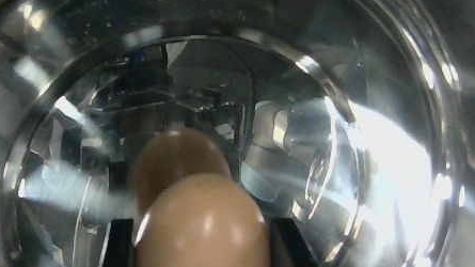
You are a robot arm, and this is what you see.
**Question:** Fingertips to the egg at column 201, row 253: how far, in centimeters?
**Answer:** 2.7

